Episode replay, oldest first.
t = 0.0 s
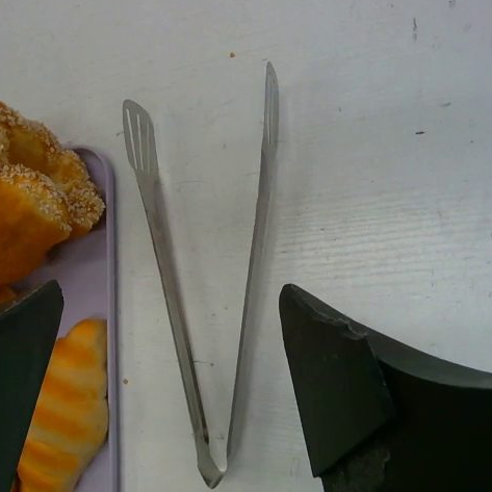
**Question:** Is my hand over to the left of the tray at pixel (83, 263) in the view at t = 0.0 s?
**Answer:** no

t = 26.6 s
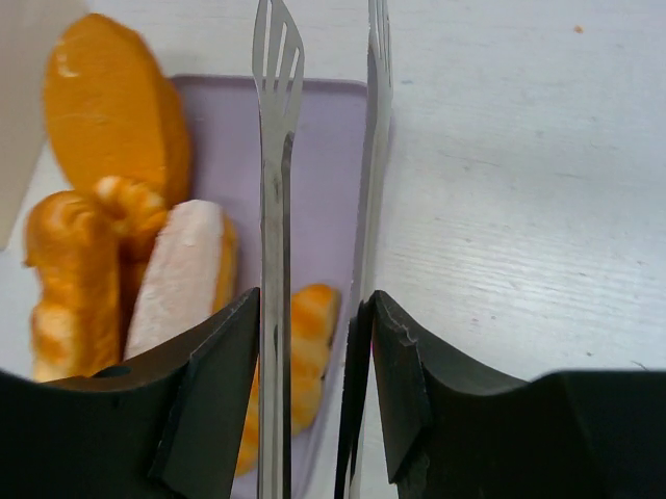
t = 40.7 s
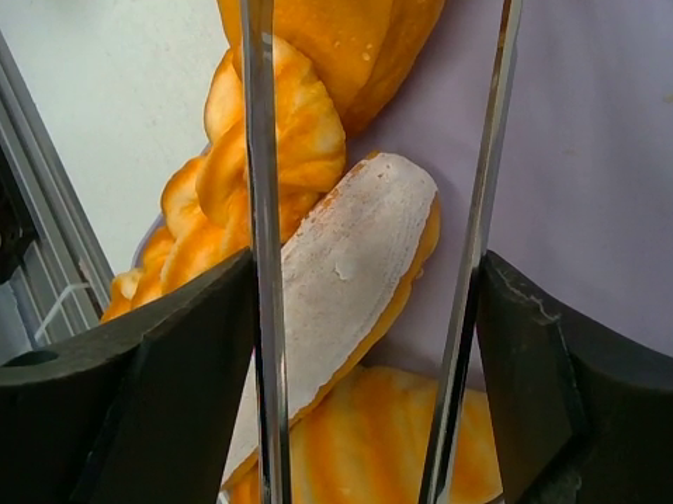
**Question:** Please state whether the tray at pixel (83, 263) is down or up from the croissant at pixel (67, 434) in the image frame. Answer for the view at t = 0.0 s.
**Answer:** up

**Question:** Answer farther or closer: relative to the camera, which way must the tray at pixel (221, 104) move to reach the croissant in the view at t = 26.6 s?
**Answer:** closer

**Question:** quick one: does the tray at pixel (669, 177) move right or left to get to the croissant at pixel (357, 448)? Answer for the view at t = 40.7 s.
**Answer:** left

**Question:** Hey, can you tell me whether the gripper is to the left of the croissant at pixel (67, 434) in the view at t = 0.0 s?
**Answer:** no

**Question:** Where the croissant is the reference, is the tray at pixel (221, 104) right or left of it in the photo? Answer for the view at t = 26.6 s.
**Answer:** right

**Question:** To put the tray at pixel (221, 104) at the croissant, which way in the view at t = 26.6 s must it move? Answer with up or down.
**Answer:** down

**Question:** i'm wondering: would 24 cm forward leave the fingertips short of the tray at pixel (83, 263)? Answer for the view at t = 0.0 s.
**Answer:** no

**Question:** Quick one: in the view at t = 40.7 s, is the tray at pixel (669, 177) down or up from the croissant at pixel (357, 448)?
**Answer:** up

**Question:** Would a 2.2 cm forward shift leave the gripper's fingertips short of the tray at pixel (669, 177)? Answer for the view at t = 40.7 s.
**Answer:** yes

